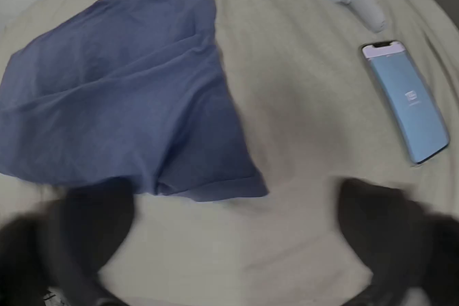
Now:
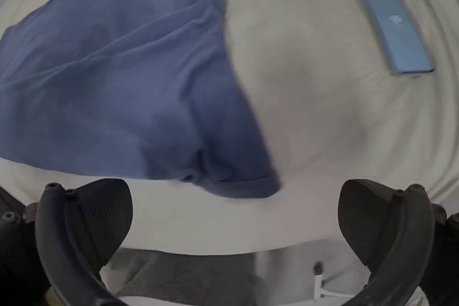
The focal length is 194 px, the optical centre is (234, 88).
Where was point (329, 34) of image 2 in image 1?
[339, 145]
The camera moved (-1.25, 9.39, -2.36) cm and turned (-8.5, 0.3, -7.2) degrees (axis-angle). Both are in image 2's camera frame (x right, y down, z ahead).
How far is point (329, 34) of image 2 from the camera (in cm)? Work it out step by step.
Same point in image 1: (339, 145)
Lens distortion: too large to triangulate
Depth ~ 18.0 cm
